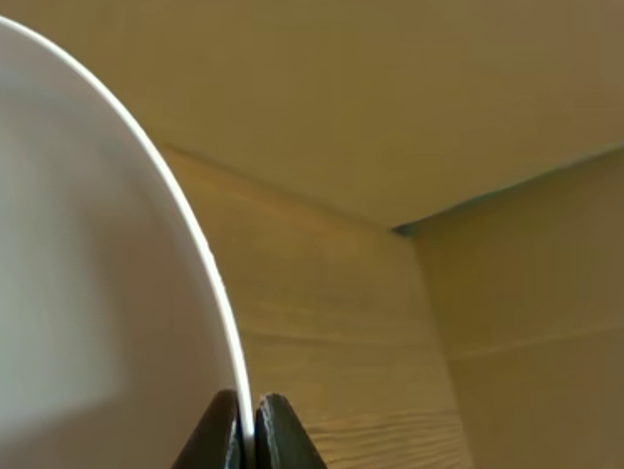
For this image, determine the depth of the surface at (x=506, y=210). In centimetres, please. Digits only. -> 77.5
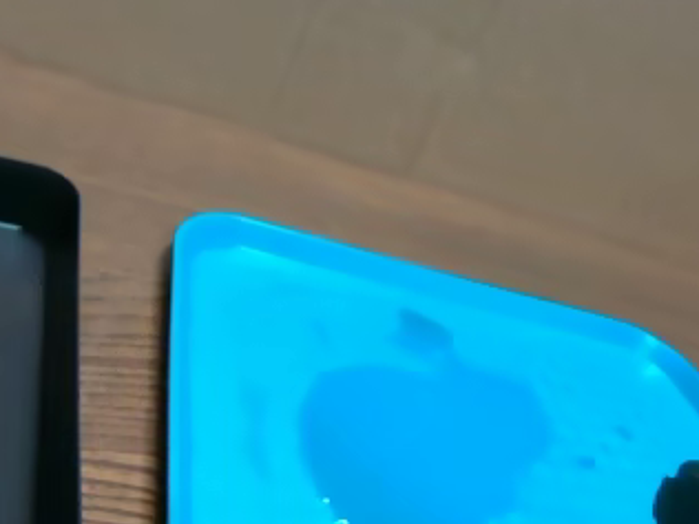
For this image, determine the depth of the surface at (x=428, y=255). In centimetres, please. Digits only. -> 56.6
